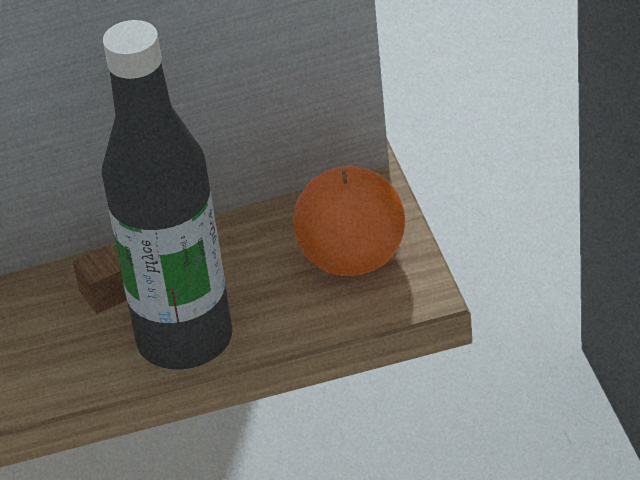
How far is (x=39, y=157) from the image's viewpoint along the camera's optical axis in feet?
4.570

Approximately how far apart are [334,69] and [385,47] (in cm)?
138.5

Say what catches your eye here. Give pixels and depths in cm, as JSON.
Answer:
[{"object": "bottle", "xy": [161, 211], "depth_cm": 128.1}]

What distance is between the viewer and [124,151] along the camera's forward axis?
126.7 centimetres

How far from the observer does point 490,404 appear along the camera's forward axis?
7.697 feet

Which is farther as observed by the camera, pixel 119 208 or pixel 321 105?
pixel 321 105

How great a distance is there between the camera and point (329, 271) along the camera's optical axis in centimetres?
139.7

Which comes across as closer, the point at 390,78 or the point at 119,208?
the point at 119,208

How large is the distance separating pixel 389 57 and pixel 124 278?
1480mm

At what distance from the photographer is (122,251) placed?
131.7 centimetres

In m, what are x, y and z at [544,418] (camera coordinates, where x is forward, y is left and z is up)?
(2.325, -0.231, -0.184)

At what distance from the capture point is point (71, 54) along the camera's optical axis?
1.351m

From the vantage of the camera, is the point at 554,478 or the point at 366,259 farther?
the point at 554,478

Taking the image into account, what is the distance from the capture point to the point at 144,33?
4.051ft

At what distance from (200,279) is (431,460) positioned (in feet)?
3.306

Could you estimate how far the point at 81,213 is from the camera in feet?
4.699

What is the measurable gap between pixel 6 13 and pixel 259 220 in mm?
235

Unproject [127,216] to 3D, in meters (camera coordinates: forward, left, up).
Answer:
(1.289, 0.110, 0.013)
